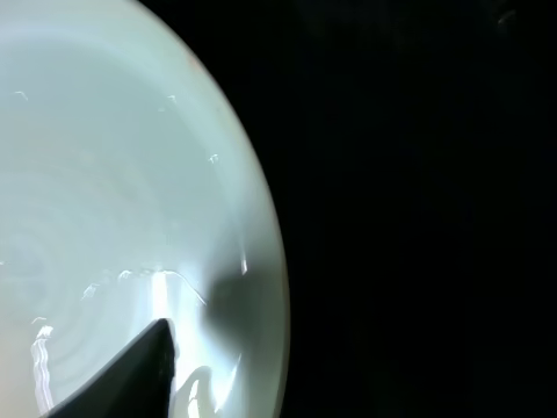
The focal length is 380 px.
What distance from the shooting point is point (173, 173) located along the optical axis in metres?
0.108

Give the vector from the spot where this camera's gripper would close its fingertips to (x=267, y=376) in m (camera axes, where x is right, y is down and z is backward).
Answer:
(0.005, 0.013, -0.011)

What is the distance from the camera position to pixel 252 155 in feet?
0.343

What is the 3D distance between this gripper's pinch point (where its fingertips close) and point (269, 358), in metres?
0.014

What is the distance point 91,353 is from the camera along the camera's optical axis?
4.50 inches

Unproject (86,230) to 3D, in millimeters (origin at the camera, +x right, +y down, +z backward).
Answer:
(-60, 7, -113)

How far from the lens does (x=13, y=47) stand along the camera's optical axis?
0.374ft

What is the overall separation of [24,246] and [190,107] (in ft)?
0.237

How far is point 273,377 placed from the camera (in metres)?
0.105

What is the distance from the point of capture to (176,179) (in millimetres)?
108

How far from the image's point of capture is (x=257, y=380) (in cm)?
10.6

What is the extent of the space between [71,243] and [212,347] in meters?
0.055

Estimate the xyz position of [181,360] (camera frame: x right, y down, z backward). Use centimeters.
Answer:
(-2.9, 4.5, -10.9)

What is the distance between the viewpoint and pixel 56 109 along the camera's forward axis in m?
0.113

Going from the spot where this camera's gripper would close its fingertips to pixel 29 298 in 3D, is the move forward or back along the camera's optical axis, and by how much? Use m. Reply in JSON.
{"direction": "forward", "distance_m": 0.022}

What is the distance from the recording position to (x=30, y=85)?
114 mm

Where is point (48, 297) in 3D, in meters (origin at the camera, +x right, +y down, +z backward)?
(-0.075, 0.029, -0.116)

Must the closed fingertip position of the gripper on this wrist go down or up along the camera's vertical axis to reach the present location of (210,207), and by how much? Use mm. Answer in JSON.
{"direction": "up", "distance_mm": 35}

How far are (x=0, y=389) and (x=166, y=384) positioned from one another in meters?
0.077

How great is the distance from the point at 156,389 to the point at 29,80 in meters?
0.102

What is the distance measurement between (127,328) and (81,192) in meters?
0.044

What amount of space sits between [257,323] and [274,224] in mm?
28
